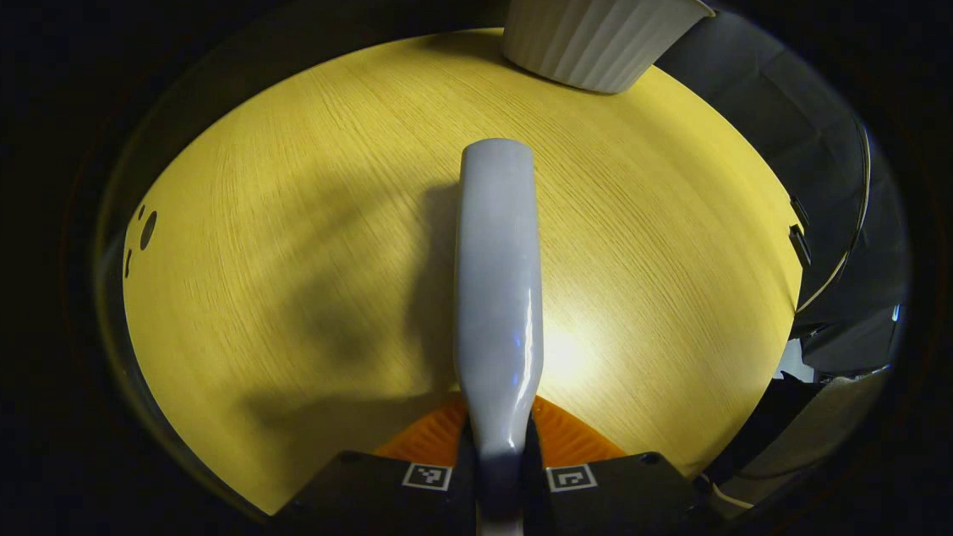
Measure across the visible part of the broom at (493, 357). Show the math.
Physical size ~ 3.1 cm
Endpoints: (457, 357), (543, 357)
Size in the image = 543 - 457 = 86 px
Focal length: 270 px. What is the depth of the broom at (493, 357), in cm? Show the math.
Depth = focal length * physical size / size in the image = 270 * 3.1 / 86 = 9.7 cm
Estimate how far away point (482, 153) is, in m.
0.105
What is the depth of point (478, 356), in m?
0.090
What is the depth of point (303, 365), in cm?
11.5
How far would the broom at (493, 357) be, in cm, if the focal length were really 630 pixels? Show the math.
Depth = focal length * physical size / size in the image = 630 * 3.1 / 86 = 22.7 cm
